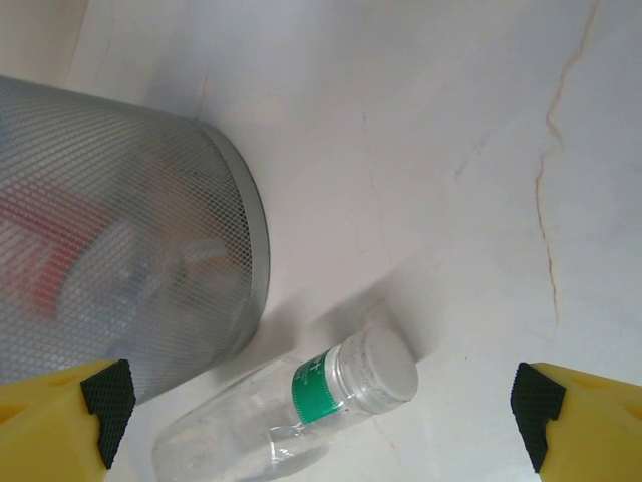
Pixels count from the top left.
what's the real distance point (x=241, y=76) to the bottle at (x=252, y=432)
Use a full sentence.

A straight line from point (x=241, y=76) to the bottle at (x=252, y=432) would be 0.234 metres long.

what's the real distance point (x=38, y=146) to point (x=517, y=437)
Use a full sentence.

A straight line from point (x=38, y=146) to point (x=517, y=437) would be 0.275 metres long.

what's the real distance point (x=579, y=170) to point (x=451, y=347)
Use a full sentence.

A straight line from point (x=579, y=170) to point (x=451, y=347) would be 0.101 metres long.

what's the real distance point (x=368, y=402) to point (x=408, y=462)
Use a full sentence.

A straight line from point (x=368, y=402) to point (x=408, y=462) would be 0.069 metres long.

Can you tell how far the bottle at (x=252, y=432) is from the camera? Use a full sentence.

The bottle at (x=252, y=432) has a depth from the camera of 0.224 metres.

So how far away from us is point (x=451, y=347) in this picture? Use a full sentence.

From the viewpoint of this photo, point (x=451, y=347) is 0.202 metres away.

